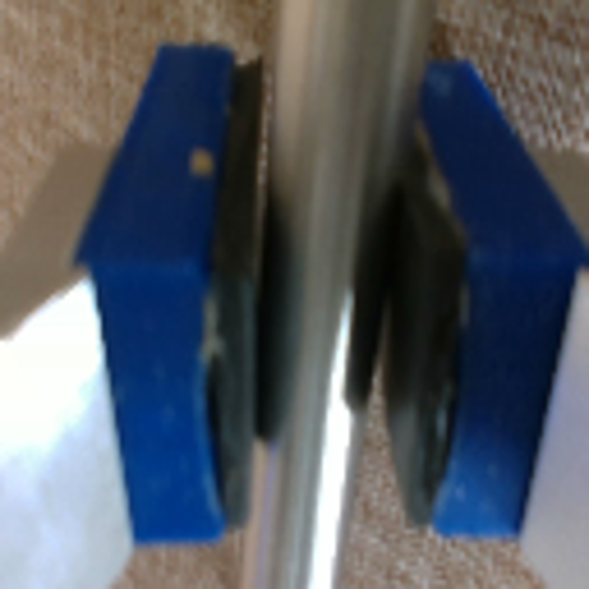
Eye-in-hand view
Give me the range from the camera to the spot at pixel column 62, row 34.
Answer:
Somewhere near 17.6 cm.
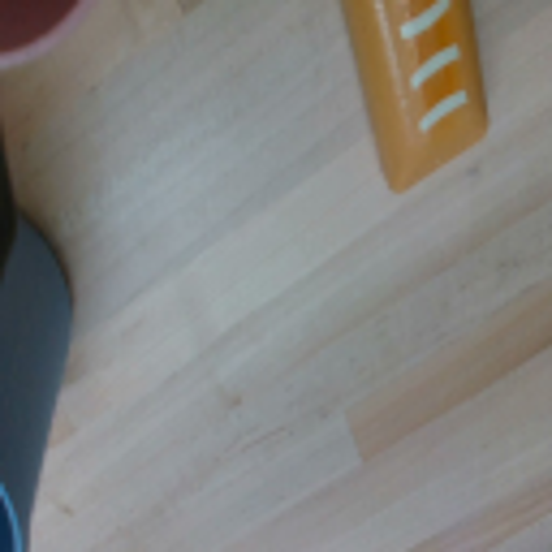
Give me the range from the camera to the spot at pixel column 528, row 45.
Answer:
Somewhere near 23.7 cm.
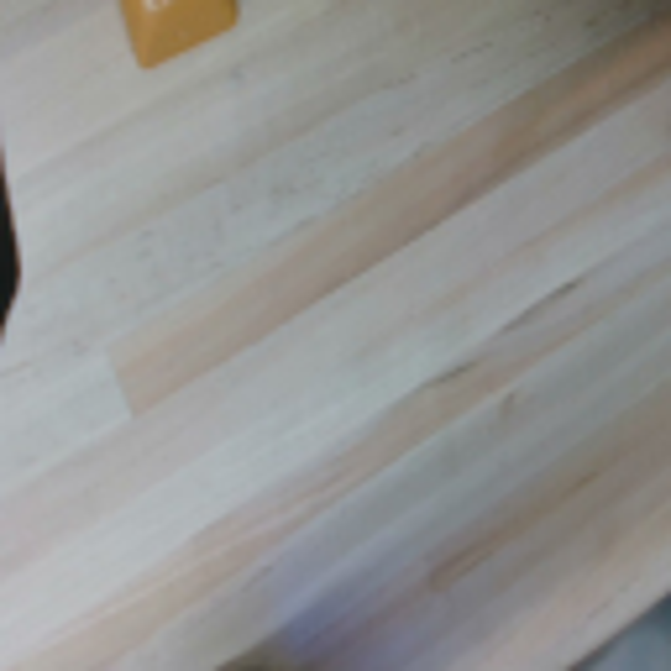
Give me the range from the camera to the spot at pixel column 605, row 621.
Answer:
Somewhere near 56.0 cm.
